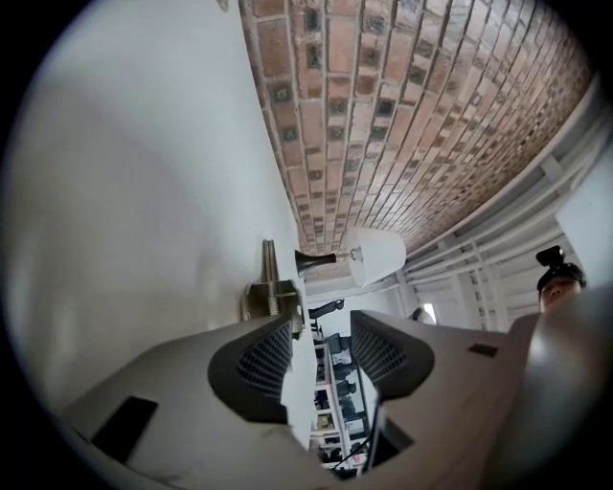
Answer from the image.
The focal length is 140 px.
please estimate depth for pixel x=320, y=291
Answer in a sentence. Relative to the camera, pixel x=320, y=291 sits at a depth of 3012 millimeters.
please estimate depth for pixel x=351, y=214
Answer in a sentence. Relative to the camera, pixel x=351, y=214 sits at a depth of 700 millimeters.
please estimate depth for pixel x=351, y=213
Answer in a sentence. Relative to the camera, pixel x=351, y=213 sits at a depth of 690 millimeters.
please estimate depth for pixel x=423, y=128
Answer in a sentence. Relative to the camera, pixel x=423, y=128 sits at a depth of 289 millimeters.
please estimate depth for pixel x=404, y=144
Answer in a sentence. Relative to the camera, pixel x=404, y=144 sits at a depth of 343 millimeters.
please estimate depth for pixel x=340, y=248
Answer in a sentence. Relative to the camera, pixel x=340, y=248 sits at a depth of 1184 millimeters.
